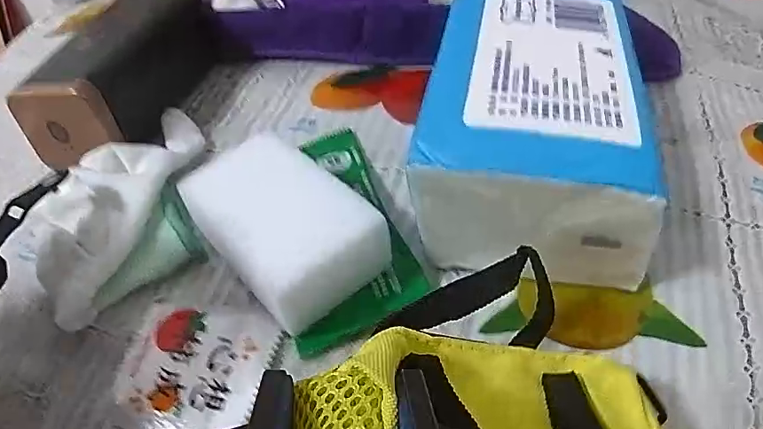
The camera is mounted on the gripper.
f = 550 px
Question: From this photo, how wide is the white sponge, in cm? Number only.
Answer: 5.1

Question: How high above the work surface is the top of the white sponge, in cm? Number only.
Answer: 3.6

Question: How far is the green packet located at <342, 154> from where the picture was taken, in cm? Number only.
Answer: 27.2

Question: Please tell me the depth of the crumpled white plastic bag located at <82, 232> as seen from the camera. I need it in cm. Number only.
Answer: 22.8

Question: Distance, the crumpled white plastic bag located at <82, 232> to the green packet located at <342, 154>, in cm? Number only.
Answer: 13.2

